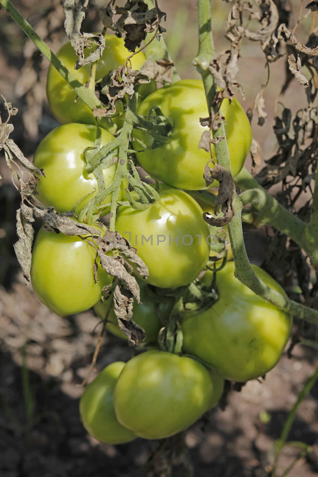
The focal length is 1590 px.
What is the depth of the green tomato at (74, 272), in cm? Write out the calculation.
Edges: (61, 232), (61, 316)
Actual size ≈ 4.4 cm
Apparent size = 316 - 232 = 84 px
Depth = focal length * actual size / apparent size = 1590 * 4.4 / 84 = 83.3 cm
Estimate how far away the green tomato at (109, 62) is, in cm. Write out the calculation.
Edges: (46, 83), (154, 83)
Actual size ≈ 5.8 cm
Apparent size = 154 - 46 = 108 px
Depth = focal length * actual size / apparent size = 1590 * 5.8 / 108 = 85.4 cm
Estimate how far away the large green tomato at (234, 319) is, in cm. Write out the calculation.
Edges: (270, 275), (205, 363)
Actual size ≈ 6.0 cm
Apparent size = sqrt((270 - 205)^2 + (363 - 275)^2) = 109 px
Depth = focal length * actual size / apparent size = 1590 * 6.0 / 109 = 87.5 cm
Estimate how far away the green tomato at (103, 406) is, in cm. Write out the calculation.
Edges: (109, 364), (121, 444)
Actual size ≈ 4.6 cm
Apparent size = sqrt((121 - 109)^2 + (444 - 364)^2) = 81 px
Depth = focal length * actual size / apparent size = 1590 * 4.6 / 81 = 90.3 cm
